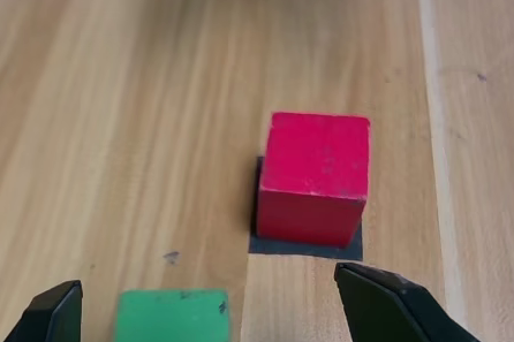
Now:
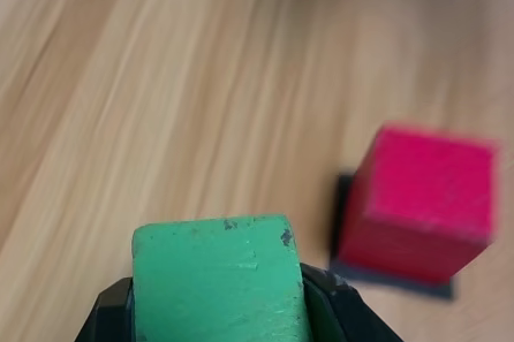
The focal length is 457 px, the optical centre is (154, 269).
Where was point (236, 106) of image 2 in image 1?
[166, 110]
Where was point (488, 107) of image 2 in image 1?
[389, 83]
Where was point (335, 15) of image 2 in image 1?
[251, 16]
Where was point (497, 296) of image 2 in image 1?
[403, 250]
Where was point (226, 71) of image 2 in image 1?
[156, 80]
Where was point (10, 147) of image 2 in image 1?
out of view
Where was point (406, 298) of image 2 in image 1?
[320, 261]
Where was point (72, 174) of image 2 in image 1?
[27, 188]
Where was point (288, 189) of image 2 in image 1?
[214, 178]
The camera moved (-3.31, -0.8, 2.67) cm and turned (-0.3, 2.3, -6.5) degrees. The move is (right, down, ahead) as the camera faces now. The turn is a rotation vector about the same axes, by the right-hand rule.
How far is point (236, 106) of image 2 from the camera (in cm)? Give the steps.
In image 1: (166, 110)
Lens distortion: small
Corrected for the turn = (166, 110) rotated by (0.3, -2.3, 6.5) degrees = (166, 109)
Parallax in x = 166 - 236 = -70 px
Pixels from centre = 166 - 154 = 12 px
Depth = (focal length × move right - pixels from centre × move ahead) / parallax = (457 × (-3.31) - 12 × 2.67) / (-70) = (-1512.67 - 32.04) / (-70) = -1544.71 / (-70) = 22.1 cm
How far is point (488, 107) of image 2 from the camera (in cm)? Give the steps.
In image 1: (389, 83)
Lens distortion: small
Corrected for the turn = (389, 83) rotated by (0.3, -2.3, 6.5) degrees = (386, 110)
Parallax in x = 386 - 488 = -102 px
Pixels from centre = 386 - 154 = 232 px
Depth = (focal length × move right - pixels from centre × move ahead) / parallax = (457 × (-3.31) - 232 × 2.67) / (-102) = (-1512.67 - 619.44) / (-102) = -2132.11 / (-102) = 20.9 cm
